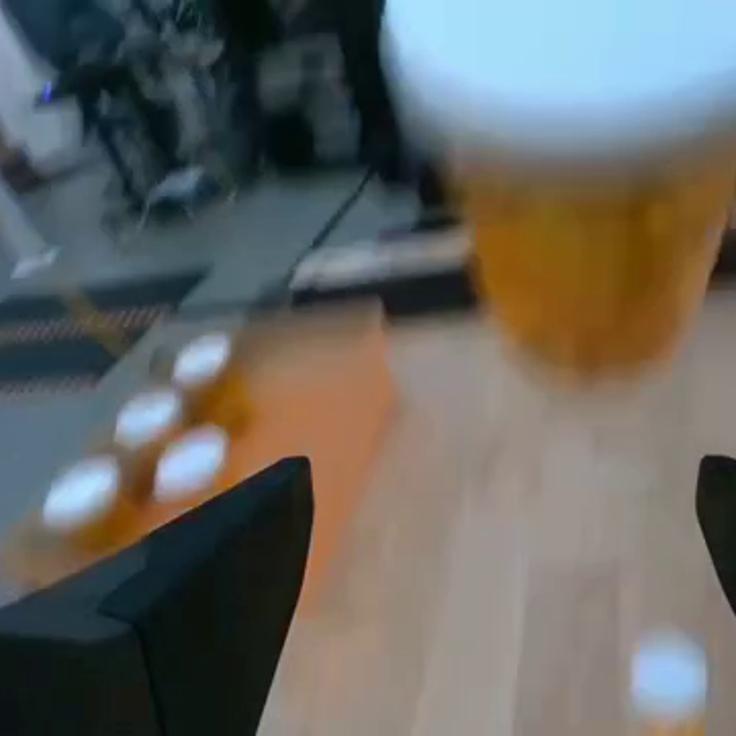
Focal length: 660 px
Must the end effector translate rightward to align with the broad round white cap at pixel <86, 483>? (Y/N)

N

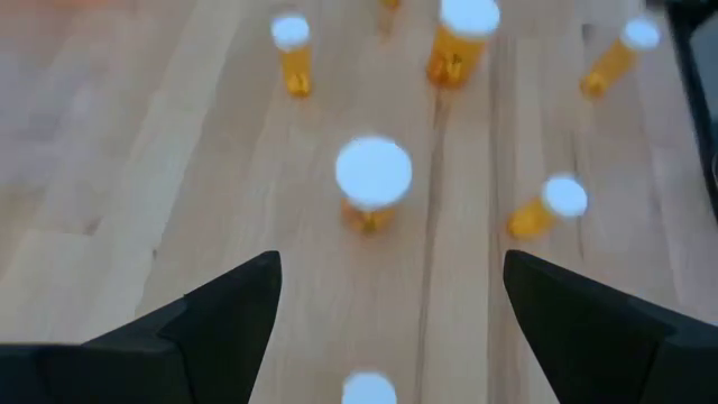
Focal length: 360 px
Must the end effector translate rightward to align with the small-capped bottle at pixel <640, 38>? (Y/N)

Y

